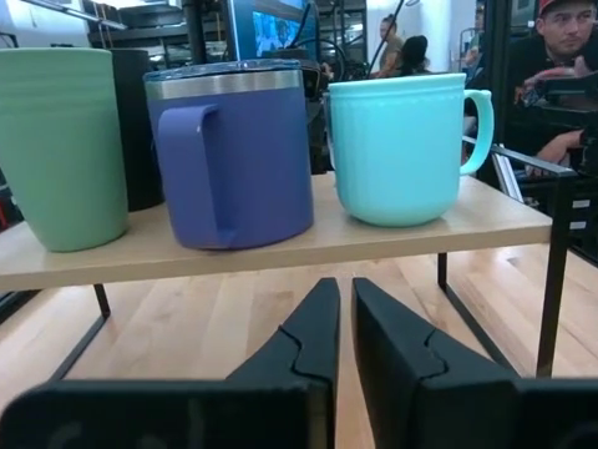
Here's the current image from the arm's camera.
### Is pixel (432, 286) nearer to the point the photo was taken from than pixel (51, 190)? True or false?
False

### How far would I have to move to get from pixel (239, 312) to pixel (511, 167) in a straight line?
Measured in 3D, the distance from pixel (239, 312) to pixel (511, 167) is 54.6 cm.

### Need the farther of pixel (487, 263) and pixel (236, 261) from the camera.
Of pixel (487, 263) and pixel (236, 261), the more distant from the viewpoint is pixel (487, 263).

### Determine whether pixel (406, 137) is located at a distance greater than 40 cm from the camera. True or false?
False

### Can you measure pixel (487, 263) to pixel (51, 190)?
The estimated distance from pixel (51, 190) to pixel (487, 263) is 47.7 cm.

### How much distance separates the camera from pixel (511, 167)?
The range from the camera to pixel (511, 167) is 70.3 cm.

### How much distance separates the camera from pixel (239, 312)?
Pixel (239, 312) sits 45.4 cm from the camera.

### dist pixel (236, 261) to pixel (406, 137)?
The vector from pixel (236, 261) to pixel (406, 137) has a length of 12.5 cm.

